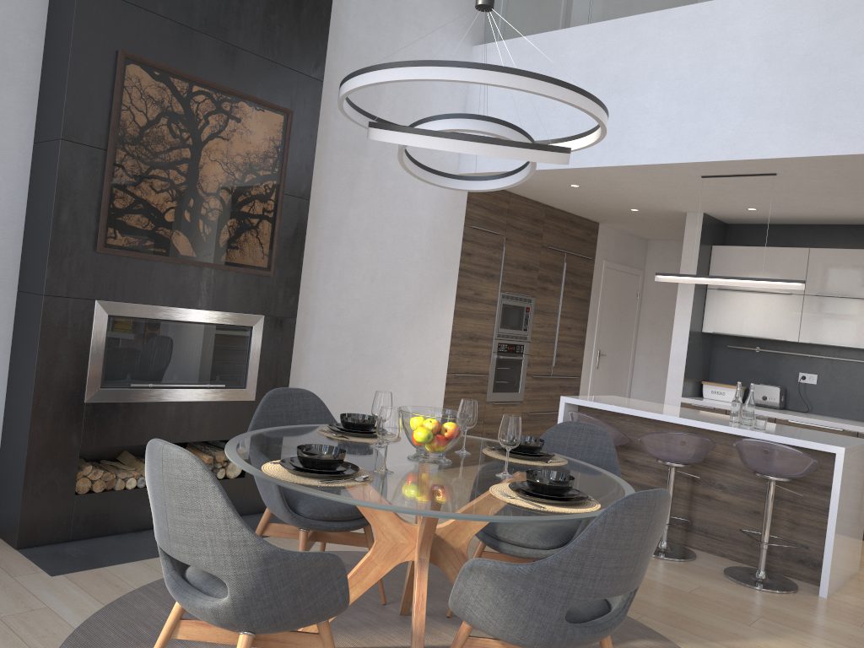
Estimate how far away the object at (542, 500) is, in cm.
243.6
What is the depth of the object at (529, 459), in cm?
315.8
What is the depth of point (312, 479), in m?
2.41
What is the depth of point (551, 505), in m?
2.43
